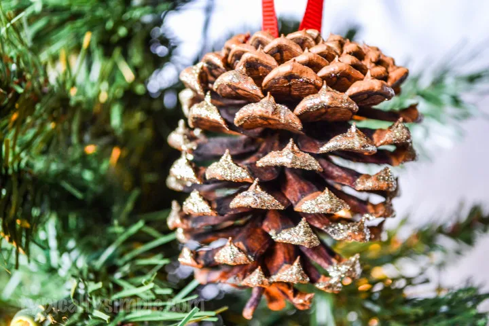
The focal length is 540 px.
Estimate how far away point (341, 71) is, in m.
0.138
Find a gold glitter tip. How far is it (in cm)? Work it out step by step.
Pixel: (290, 159)
Opposite edges: (259, 159), (318, 163)
Size in pixels = sqrt((318 - 259)^2 + (163 - 159)^2) = 59 px
True size: about 1.5 cm
Distance from the camera = focal length * true size / size in pixels = 540 * 1.5 / 59 = 13.7 cm
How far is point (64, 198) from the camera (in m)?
0.190
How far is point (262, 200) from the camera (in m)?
0.140
